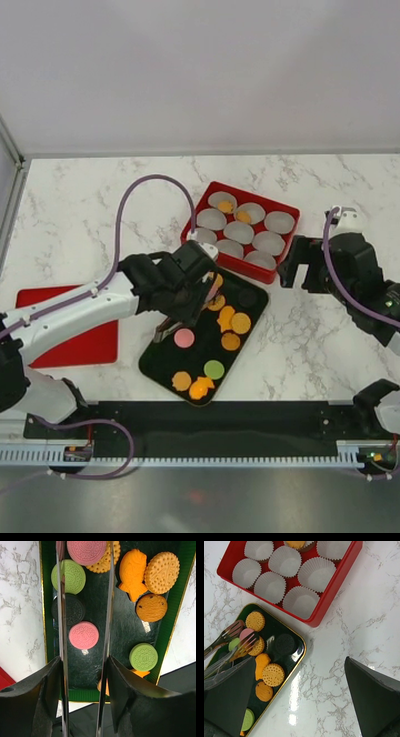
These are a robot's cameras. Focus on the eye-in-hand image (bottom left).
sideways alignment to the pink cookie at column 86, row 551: 0.1 in right.
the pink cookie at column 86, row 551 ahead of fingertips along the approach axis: 4.4 in.
